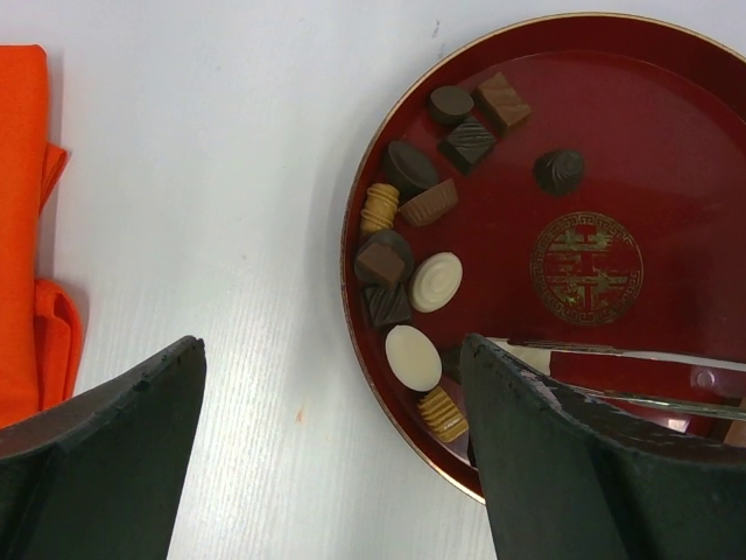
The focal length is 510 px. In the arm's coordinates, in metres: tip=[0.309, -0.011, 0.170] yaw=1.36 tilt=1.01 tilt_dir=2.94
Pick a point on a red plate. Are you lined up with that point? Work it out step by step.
Red plate: at (698, 142)
Going straight down, the gripper lands at: (339, 345)
Error right in the picture: about 0.229 m
Error up in the picture: about 0.124 m
Picture right, in the arm's axes = (cos(yaw), sin(yaw)) = (cos(1.36), sin(1.36)) = (0.209, 0.978)
Picture up, in the arm's axes = (-sin(yaw), cos(yaw)) = (-0.978, 0.209)
Move = error right * picture right + error up * picture up = 0.229 * (0.209, 0.978) + 0.124 * (-0.978, 0.209) = (-0.073, 0.250) m
New position = tip + move = (0.309, -0.011) + (-0.073, 0.250) = (0.236, 0.239) m
Length of the move = sqrt((-0.073)^2 + 0.250^2) = 0.260 m
Lined up (within 0.02 m)? 0.260 >= 0.02, so no
